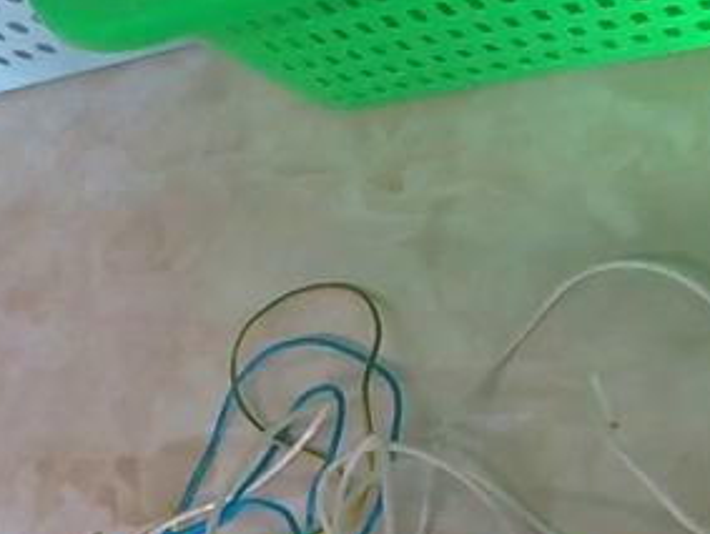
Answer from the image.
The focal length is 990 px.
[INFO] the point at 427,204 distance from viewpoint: 280 millimetres.
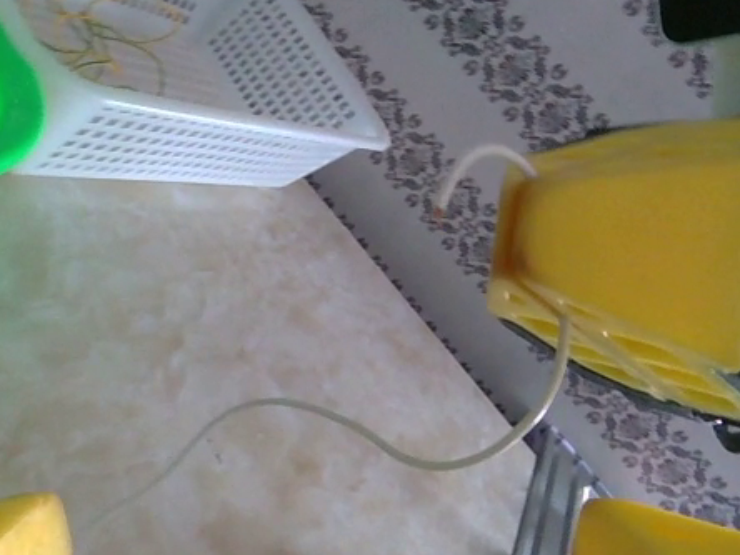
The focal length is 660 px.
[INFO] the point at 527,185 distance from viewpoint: 105 millimetres.
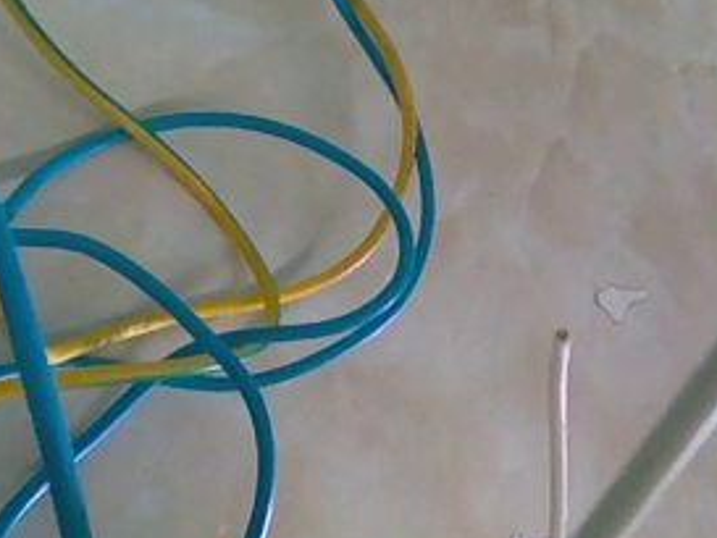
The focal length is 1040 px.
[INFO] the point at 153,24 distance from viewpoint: 132 millimetres.
